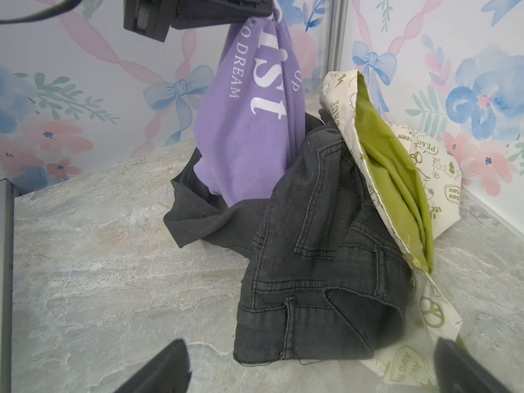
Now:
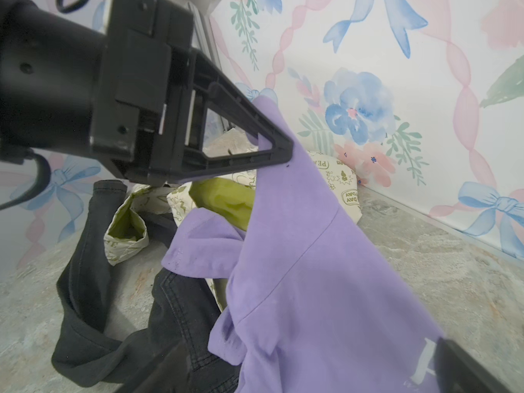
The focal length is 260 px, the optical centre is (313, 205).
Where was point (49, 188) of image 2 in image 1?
[172, 94]
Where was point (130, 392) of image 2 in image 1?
on the gripper
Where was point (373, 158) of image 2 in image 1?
[488, 159]
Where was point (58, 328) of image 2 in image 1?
[157, 217]
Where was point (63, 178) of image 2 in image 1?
[185, 89]
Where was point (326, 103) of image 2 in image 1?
[454, 83]
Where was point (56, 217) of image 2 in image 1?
[170, 122]
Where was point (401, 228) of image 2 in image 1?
[498, 244]
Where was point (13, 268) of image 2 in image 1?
[128, 155]
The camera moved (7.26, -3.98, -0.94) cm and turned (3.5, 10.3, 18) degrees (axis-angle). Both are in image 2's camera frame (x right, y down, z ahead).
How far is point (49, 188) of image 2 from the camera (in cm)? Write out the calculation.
In image 1: (172, 94)
Lens distortion: small, but non-square pixels can throw off triangulation
Depth ≈ 49.6 cm
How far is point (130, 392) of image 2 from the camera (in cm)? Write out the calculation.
In image 1: it moves with the camera, so can't triangulate
Depth ≈ 6.9 cm
